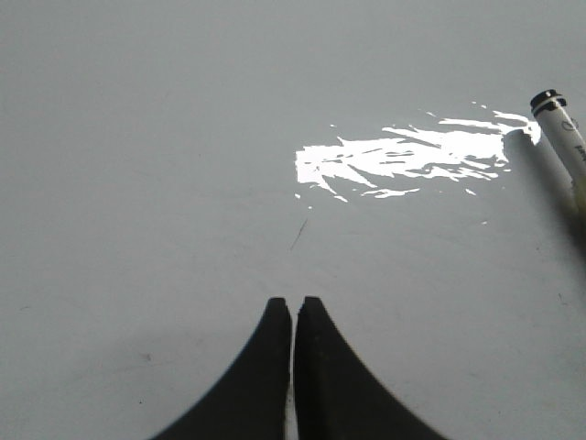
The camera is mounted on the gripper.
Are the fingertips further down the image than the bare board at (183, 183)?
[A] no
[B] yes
[B]
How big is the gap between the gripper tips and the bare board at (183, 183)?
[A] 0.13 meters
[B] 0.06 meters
[A]
